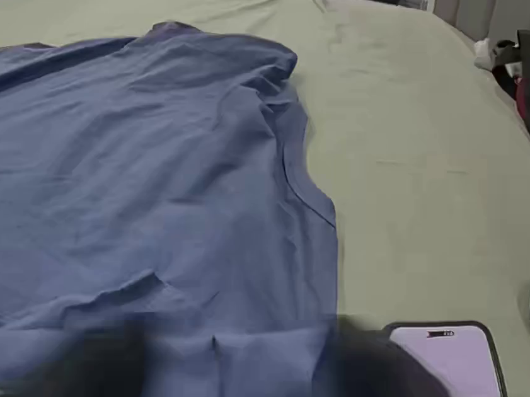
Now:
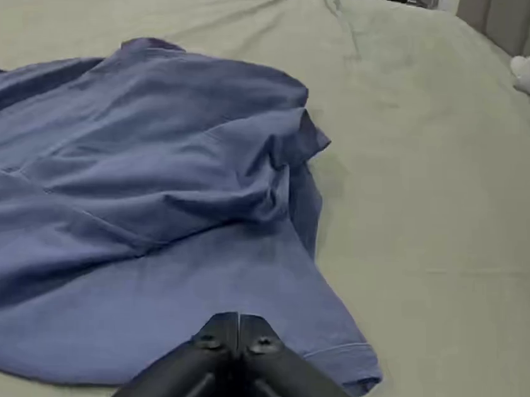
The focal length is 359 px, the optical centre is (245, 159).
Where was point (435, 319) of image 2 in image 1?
[392, 188]
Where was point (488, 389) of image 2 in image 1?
[436, 234]
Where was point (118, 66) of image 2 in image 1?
[153, 41]
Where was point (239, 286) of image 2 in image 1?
[253, 155]
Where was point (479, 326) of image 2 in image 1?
[426, 196]
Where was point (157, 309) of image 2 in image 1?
[199, 167]
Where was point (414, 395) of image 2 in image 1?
[378, 228]
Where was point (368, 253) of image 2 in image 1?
[342, 149]
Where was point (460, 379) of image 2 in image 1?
[413, 224]
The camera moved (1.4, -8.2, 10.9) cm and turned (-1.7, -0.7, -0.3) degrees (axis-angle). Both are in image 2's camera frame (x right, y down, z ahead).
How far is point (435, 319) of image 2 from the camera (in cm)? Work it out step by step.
In image 1: (392, 188)
Lens distortion: too large to triangulate
Estimated depth: about 19.1 cm
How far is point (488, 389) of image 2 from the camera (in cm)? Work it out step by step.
In image 1: (436, 234)
Lens distortion: too large to triangulate
Estimated depth: about 15.1 cm
